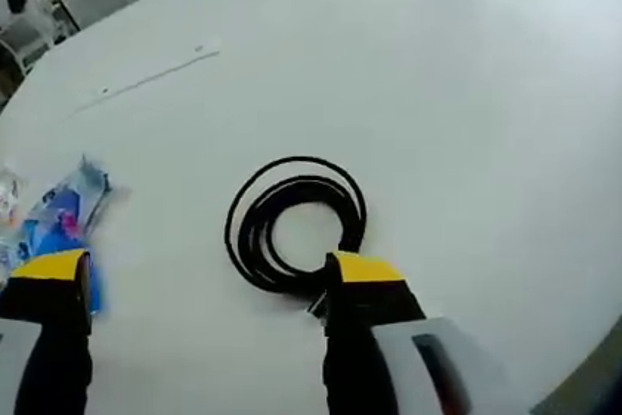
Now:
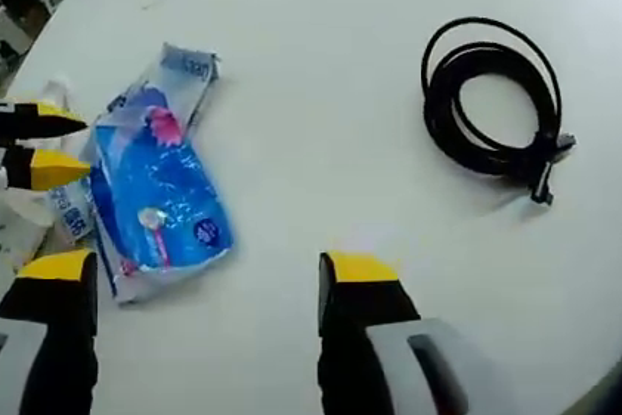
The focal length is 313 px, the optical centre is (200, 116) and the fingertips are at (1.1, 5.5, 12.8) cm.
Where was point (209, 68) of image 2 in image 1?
[103, 182]
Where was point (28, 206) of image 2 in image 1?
out of view
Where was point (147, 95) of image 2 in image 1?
[66, 194]
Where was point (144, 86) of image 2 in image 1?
[66, 186]
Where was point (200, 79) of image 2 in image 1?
[98, 188]
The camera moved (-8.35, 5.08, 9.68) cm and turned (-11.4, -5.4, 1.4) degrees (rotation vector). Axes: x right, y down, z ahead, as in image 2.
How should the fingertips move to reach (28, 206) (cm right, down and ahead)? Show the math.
In image 1: out of view, so can't triangulate
Depth ≈ 30.0 cm
Right of the camera ≈ -19.1 cm
Down from the camera ≈ 10.0 cm
Offset = (right, down, depth) - fingertips = (-19.1, 10.0, 30.0) - (1.1, 5.5, 12.8) = (-20.2, 4.5, 17.2) cm
Between the fingers? no
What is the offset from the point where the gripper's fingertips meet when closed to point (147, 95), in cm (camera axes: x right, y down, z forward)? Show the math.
In image 1: (66, 194)
Lens distortion: too large to triangulate
Depth ≈ 31.4 cm
Right of the camera = (x - centre x) · depth / focal length = (147 - 200) · 31.4 / 313 = -5.3 cm
Down from the camera = (y - centre y) · depth / focal length = (95 - 116) · 31.4 / 313 = -2.1 cm
Offset = (right, down, depth) - fingertips = (-5.3, -2.1, 31.4) - (1.1, 5.5, 12.8) = (-6.4, -7.6, 18.6) cm
Between the fingers? no
